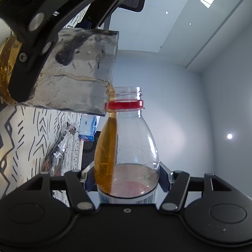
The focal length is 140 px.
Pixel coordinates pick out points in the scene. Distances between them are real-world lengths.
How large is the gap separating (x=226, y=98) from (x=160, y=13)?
2089 mm

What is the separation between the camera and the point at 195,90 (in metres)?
3.01

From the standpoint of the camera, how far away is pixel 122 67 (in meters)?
2.95

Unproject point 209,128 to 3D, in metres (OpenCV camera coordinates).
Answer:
(1.781, 0.042, 2.731)

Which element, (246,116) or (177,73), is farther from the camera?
(177,73)

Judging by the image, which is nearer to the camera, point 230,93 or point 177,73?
point 230,93

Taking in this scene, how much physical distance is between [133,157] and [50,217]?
0.223 feet

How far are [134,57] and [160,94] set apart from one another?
1.09 meters

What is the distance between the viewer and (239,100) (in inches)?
80.01

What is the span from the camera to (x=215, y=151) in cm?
262.2

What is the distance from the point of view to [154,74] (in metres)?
2.99

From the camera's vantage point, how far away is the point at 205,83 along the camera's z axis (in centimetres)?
305.2

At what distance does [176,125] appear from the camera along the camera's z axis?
2.64 meters

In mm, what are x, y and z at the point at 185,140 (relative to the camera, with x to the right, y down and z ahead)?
(1113, 269, 2556)

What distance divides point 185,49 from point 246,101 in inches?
67.74

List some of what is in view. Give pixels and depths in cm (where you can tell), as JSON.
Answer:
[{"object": "bottle", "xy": [127, 147], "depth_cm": 10.1}, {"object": "jug", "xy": [70, 73]}]

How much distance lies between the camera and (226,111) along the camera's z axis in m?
2.38
